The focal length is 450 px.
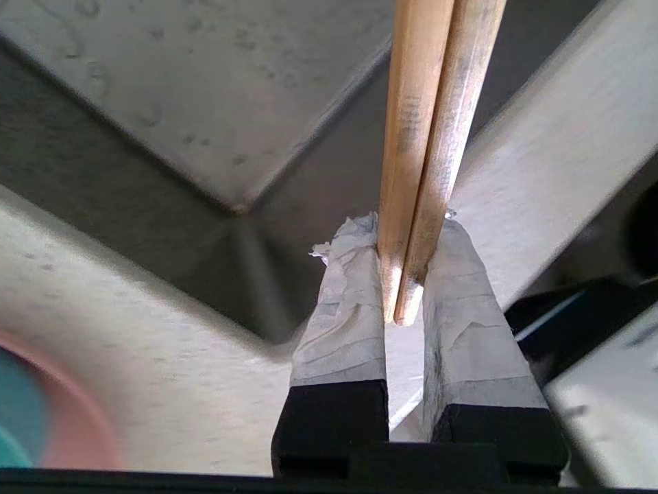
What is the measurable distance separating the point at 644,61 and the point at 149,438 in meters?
0.37

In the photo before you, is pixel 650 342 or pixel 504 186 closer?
pixel 504 186

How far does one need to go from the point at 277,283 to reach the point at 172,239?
0.238 feet

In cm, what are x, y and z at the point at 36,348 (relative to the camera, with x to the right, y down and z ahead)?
(-13.8, 4.8, 21.8)

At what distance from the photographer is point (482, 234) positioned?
0.27m

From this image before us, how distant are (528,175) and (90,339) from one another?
25.7 cm

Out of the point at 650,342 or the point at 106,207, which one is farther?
the point at 650,342

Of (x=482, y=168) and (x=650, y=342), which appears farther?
(x=650, y=342)

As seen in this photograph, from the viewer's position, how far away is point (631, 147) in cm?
27.6

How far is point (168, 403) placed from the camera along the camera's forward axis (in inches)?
9.73

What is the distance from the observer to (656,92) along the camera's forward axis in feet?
0.89

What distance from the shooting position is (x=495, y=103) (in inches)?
9.76

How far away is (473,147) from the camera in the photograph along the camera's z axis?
25.5 centimetres

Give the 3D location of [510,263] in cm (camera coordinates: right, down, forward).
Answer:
(11.7, 1.0, 27.9)

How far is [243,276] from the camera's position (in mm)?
311

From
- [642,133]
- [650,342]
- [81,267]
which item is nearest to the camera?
[81,267]

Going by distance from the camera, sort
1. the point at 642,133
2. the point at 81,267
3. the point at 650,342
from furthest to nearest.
1. the point at 650,342
2. the point at 642,133
3. the point at 81,267

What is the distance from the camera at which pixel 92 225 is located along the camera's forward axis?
0.23m

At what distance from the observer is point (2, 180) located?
199mm

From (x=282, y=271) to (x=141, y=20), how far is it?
0.24 meters

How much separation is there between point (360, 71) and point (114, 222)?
0.27 meters

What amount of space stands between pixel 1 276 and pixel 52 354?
0.04 m

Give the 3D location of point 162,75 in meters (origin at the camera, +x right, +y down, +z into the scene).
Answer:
(-0.141, -0.146, 0.388)
